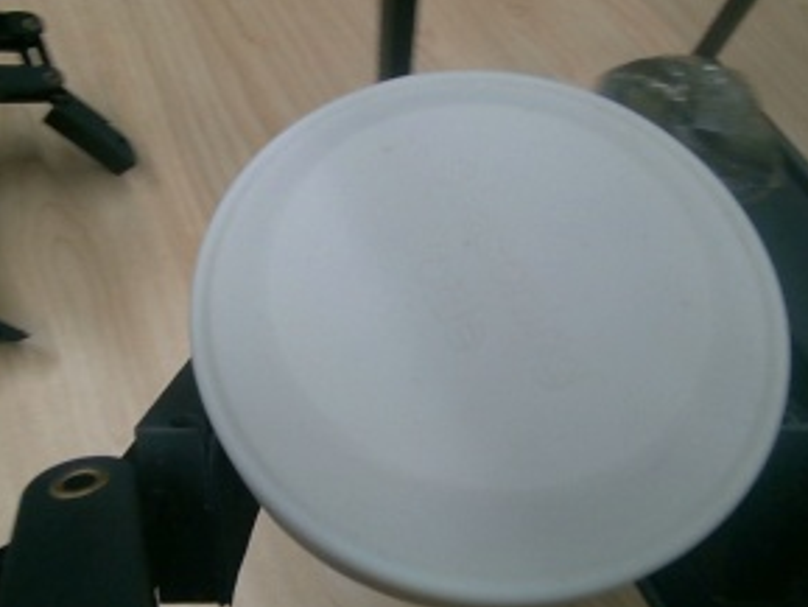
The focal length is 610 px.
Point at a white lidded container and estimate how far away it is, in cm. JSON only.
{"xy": [493, 325], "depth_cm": 7.5}
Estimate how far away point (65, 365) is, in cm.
26.6
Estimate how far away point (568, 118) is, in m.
0.09
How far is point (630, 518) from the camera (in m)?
0.07
